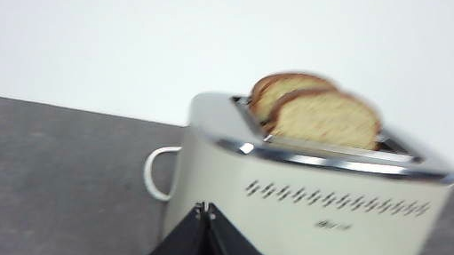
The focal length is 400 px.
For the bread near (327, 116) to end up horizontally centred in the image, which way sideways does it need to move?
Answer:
left
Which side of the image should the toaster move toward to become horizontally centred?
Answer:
left
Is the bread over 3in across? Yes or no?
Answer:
no
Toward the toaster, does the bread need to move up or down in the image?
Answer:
down
